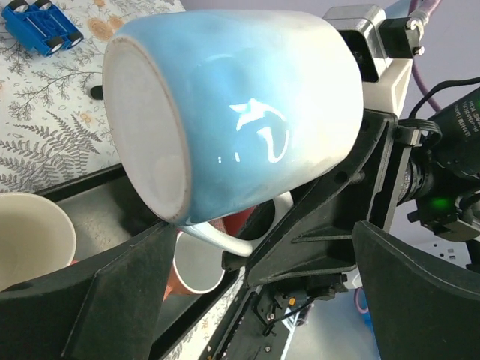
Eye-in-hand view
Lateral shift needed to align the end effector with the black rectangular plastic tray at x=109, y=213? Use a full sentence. The lateral move that lines the hand up with the black rectangular plastic tray at x=109, y=213 is 20.8 centimetres to the left.
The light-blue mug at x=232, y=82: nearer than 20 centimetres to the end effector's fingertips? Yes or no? yes
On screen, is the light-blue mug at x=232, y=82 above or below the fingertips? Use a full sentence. The light-blue mug at x=232, y=82 appears above the fingertips in the shot.
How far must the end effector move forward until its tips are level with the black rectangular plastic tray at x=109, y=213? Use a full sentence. The approach depth from the fingertips to the black rectangular plastic tray at x=109, y=213 is about 15.6 centimetres.
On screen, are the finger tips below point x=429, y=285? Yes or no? No.
